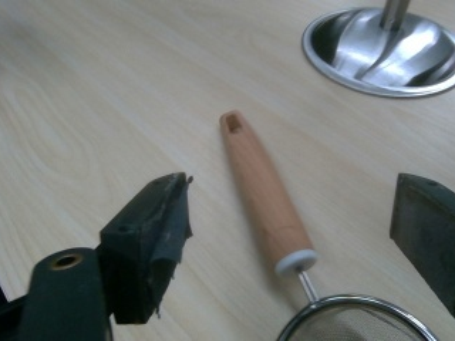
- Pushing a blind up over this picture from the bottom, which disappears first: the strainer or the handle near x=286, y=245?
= the strainer
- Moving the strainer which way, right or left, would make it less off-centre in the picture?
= left
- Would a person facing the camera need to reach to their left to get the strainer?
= yes
